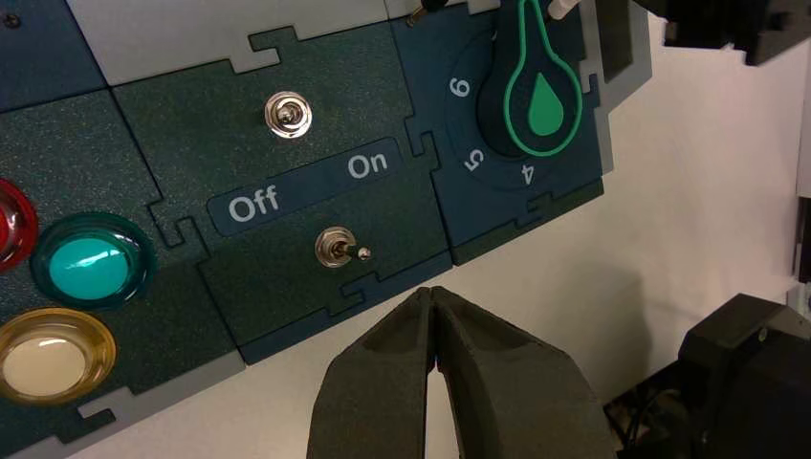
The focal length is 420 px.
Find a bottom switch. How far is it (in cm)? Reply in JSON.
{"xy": [333, 249], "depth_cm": 16.6}
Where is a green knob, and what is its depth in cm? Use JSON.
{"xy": [539, 91], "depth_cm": 17.0}
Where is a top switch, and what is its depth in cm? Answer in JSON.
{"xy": [286, 116], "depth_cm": 15.0}
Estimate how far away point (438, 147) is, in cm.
17.8
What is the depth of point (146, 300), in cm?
14.3
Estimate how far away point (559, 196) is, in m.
0.211
